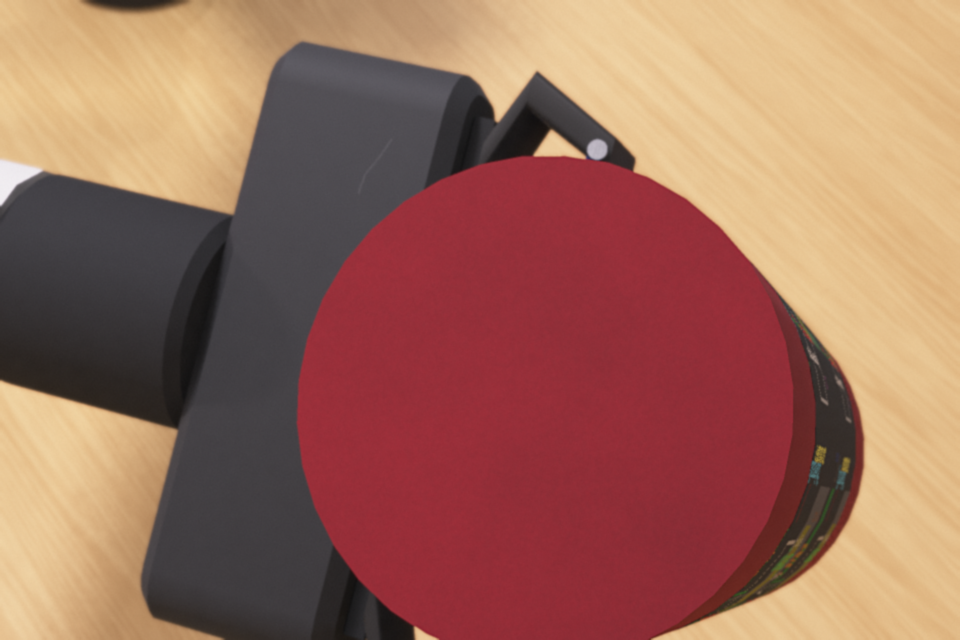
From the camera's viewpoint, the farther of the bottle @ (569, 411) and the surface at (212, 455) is the surface at (212, 455).
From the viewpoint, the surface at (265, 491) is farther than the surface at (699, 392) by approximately 15.7 cm.
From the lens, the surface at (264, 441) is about 43.5 cm away.
